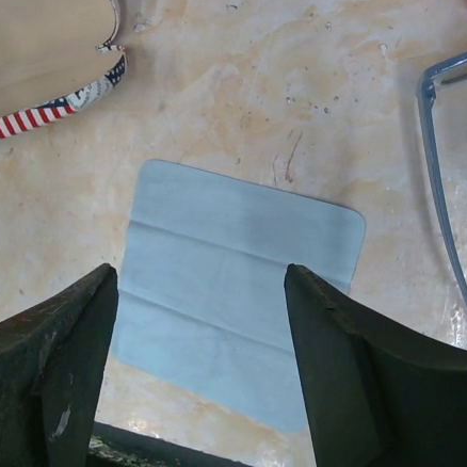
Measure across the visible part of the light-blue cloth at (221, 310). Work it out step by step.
Physical size ~ 13.7 cm
Endpoints: (198, 394), (257, 185)
Size in pixels = sqrt((257 - 198)**2 + (394 - 185)**2) = 217 px
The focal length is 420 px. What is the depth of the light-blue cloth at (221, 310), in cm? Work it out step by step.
Distance = focal length * physical size / size in pixels = 420 * 13.7 / 217 = 26.5 cm
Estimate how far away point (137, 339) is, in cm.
27.4
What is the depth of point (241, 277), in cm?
24.5
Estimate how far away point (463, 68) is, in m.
0.196
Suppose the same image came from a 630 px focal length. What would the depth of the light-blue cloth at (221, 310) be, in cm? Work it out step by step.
Distance = focal length * physical size / size in pixels = 630 * 13.7 / 217 = 39.8 cm
